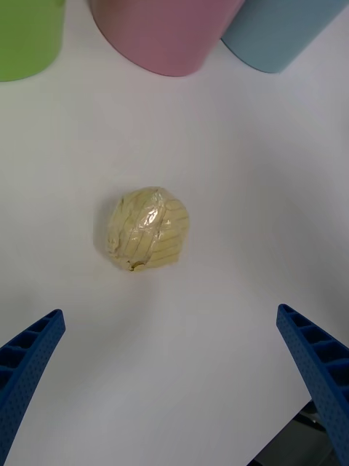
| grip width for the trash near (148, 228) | 6 centimetres. |
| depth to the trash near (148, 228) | 20 centimetres. |
